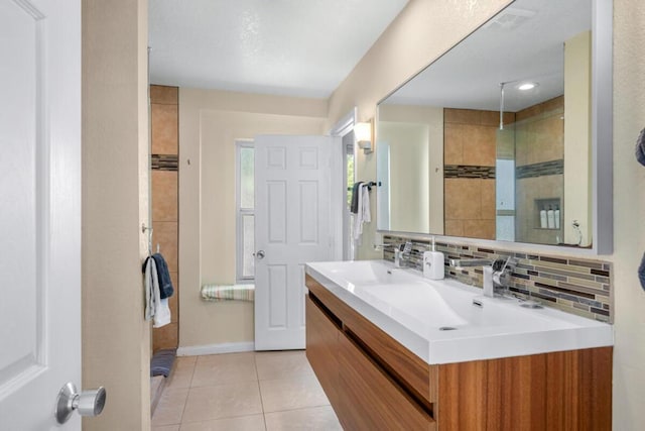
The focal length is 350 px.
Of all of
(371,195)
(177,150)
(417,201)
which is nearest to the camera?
(417,201)

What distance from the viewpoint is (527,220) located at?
1253 millimetres

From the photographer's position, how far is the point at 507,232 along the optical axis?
1.34 meters

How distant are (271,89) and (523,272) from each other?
292 cm

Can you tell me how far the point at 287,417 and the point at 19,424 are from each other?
2.04 meters

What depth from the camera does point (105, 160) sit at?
5.27 feet

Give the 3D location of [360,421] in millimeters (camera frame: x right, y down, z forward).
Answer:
(142, 770, 1330)

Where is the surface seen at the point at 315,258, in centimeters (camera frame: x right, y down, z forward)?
(-6, 43, 352)

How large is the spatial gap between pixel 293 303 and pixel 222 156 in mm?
1648

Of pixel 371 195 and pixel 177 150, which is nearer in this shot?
pixel 371 195

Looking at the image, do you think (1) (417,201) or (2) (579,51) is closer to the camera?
(2) (579,51)

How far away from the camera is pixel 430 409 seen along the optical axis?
0.89 m

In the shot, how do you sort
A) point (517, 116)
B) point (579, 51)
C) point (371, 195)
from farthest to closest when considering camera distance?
point (371, 195) > point (517, 116) > point (579, 51)

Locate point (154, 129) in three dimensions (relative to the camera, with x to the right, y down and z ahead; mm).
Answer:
(-1569, -801, 3318)

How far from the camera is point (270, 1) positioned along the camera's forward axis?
2.06 metres

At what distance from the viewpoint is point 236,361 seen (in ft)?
10.6

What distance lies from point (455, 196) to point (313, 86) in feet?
7.15

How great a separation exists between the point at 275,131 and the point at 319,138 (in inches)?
22.1

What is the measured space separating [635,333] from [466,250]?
0.71m

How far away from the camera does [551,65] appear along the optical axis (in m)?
1.17

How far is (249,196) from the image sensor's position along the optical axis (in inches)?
151

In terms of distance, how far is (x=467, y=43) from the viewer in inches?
62.2
